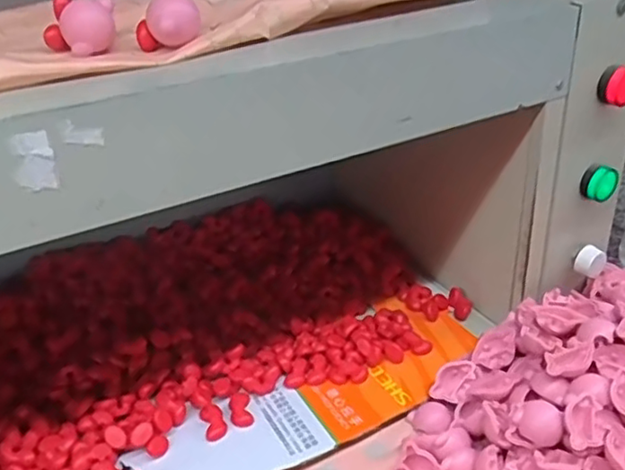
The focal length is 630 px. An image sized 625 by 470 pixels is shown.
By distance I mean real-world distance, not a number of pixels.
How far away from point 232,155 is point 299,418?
0.740 ft

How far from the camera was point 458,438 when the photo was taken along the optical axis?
42.2cm

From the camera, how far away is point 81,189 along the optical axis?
0.944ft

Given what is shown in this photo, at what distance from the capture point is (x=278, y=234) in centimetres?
65.4

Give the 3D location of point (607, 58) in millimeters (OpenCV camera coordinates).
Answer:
(202, -120, 426)

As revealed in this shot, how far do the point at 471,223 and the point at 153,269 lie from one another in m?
0.29

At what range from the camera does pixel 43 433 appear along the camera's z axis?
1.428 feet

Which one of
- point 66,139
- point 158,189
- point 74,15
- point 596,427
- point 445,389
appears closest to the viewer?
point 66,139

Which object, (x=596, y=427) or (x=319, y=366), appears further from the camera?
(x=319, y=366)

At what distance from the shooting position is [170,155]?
1.003 ft

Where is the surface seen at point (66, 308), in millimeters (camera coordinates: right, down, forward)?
(-216, 64, 552)

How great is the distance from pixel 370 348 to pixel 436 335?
0.235 ft

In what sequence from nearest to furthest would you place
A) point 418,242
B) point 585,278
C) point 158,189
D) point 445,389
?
point 158,189, point 445,389, point 585,278, point 418,242

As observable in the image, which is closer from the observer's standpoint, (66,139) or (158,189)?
(66,139)

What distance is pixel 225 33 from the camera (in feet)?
1.12

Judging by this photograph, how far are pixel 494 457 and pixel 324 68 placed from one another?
0.26m

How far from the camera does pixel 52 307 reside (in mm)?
551

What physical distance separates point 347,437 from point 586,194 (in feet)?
0.85

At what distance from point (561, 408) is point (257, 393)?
0.712 ft

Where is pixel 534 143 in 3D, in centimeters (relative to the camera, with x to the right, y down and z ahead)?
(15.8, -6.5, 44.4)

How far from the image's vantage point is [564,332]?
1.461 ft

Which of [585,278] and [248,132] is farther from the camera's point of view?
[585,278]

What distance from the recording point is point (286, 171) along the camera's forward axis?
335mm
